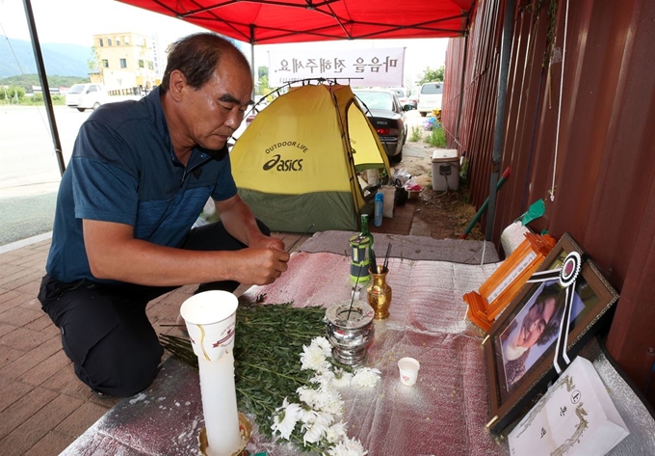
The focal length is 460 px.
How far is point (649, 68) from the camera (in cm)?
97.4
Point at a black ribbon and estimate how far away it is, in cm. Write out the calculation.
Pixel: (569, 291)
Edges: (560, 373), (568, 254)
Span in pixels = √((568 − 560)² + (373 − 254)²) = 119 px
Real span ≈ 26.3 cm
Depth = focal length × real span ÷ span in pixels = 460 × 26.3 ÷ 119 = 101.7 cm
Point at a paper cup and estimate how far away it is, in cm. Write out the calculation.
Pixel: (211, 323)
Edges: (211, 291), (211, 360)
Span in pixels = 360 − 291 = 69 px
Real span ≈ 10.7 cm
Depth = focal length × real span ÷ span in pixels = 460 × 10.7 ÷ 69 = 71.3 cm
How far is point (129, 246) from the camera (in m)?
1.148
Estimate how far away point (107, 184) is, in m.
1.188
